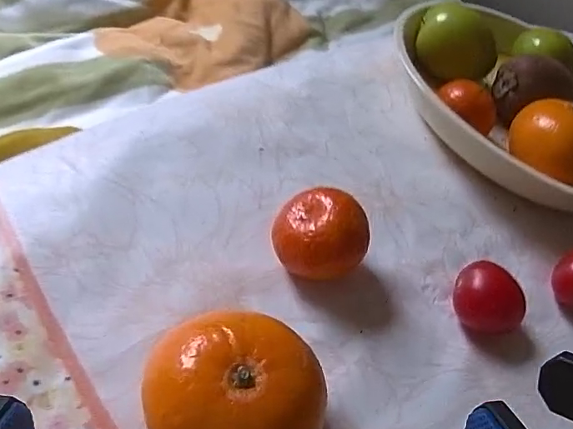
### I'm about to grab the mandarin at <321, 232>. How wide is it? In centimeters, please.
3.9 centimeters wide.

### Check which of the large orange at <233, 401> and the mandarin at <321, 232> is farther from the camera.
The mandarin is deeper.

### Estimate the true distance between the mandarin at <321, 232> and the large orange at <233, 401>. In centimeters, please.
I'd say 8.1 centimeters.

